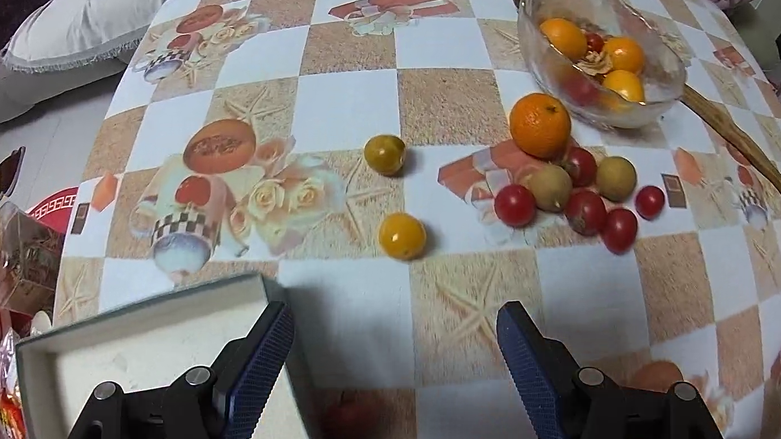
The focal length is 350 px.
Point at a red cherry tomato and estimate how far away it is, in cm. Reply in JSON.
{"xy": [515, 204], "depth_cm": 16.1}
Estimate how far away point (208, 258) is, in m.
0.172
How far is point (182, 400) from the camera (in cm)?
6.2
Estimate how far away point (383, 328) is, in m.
0.158
